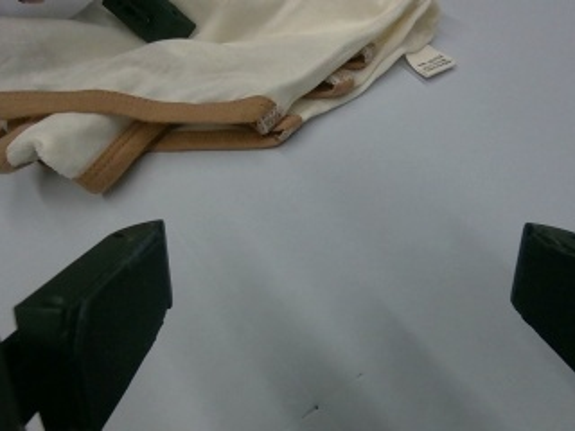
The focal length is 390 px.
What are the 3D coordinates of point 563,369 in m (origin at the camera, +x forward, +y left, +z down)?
(0.120, -0.088, 0.049)

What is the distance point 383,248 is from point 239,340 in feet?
0.206

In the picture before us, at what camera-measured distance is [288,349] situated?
0.442 ft

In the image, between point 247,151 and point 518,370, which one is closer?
point 518,370

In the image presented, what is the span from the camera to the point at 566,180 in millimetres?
153

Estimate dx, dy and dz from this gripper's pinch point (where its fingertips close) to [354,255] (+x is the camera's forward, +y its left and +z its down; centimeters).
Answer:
(3.6, -1.1, 0.9)

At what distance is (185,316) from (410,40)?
0.179 m

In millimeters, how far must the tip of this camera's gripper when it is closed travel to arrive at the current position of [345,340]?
43

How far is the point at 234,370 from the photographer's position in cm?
13.4

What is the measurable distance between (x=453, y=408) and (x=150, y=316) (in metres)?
0.097

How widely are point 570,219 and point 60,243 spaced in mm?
206

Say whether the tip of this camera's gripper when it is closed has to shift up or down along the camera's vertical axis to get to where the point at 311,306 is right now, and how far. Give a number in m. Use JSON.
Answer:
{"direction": "down", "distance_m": 0.026}

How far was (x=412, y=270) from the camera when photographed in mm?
142

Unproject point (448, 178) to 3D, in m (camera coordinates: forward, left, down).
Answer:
(0.160, -0.067, -0.015)

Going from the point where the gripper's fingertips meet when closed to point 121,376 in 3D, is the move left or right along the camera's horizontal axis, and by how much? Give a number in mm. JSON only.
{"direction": "left", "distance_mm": 45}

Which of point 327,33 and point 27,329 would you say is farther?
point 327,33

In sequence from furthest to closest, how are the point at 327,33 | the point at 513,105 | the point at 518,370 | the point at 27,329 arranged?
the point at 327,33, the point at 513,105, the point at 518,370, the point at 27,329

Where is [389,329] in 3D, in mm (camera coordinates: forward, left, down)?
(133, -35, 39)

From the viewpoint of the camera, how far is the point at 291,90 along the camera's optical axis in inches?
7.61

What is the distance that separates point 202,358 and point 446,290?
3.52 inches

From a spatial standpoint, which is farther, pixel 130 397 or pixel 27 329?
pixel 130 397

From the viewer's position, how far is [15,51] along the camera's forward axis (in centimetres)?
19.2

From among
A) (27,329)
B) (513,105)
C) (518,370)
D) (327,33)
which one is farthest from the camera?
(327,33)

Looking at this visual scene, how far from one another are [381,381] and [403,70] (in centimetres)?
14.9

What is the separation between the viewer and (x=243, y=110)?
177mm

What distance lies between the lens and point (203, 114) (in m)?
0.177

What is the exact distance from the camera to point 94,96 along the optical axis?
174 mm
